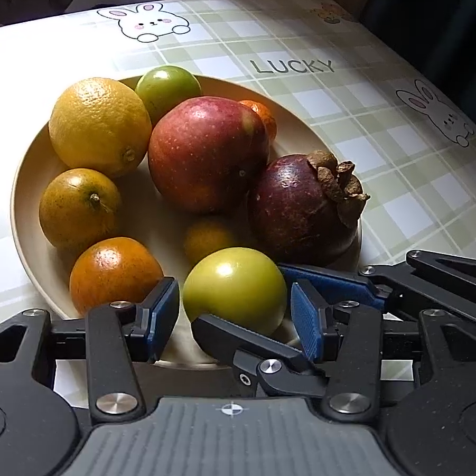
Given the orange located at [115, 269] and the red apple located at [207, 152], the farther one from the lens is the red apple.
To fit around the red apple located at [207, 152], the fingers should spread 57 mm.
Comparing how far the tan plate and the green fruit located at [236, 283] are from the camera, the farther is the tan plate.
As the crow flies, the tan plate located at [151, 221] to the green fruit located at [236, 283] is 91 mm.
